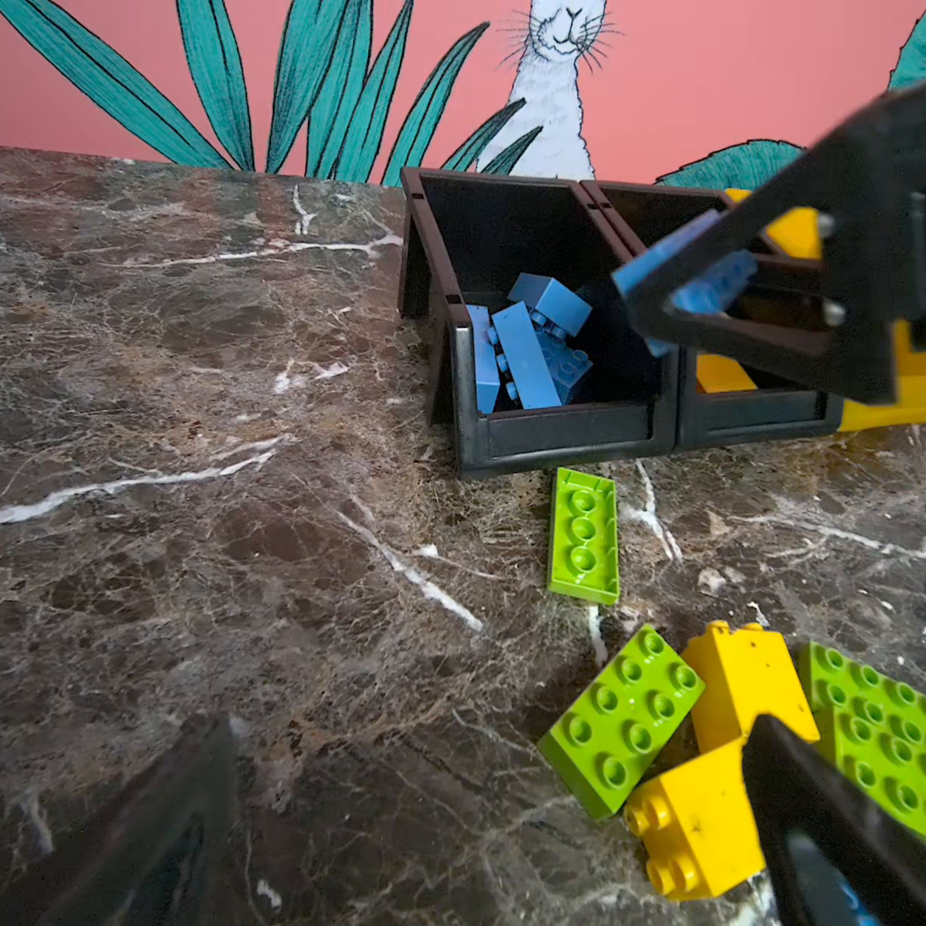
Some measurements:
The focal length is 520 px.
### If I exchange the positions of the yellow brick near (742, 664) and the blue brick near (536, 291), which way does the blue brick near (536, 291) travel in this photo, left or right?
right

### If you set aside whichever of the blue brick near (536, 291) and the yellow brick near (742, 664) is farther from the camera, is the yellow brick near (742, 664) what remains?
yes

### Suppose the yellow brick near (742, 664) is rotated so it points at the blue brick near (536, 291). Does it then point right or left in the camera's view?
left

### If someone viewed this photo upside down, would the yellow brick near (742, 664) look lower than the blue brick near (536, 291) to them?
no

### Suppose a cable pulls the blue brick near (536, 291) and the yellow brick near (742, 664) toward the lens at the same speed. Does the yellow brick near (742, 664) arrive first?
yes

